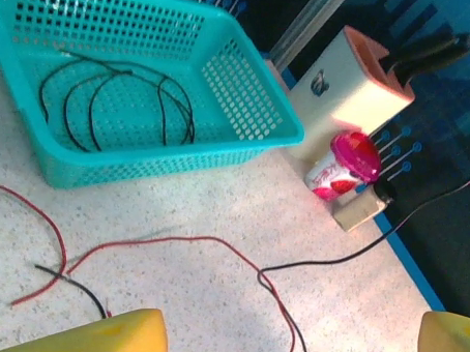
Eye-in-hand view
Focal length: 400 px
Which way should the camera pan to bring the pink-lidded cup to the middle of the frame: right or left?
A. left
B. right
B
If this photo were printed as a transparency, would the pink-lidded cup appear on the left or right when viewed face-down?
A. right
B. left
B
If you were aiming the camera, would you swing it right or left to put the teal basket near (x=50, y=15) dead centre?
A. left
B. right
A
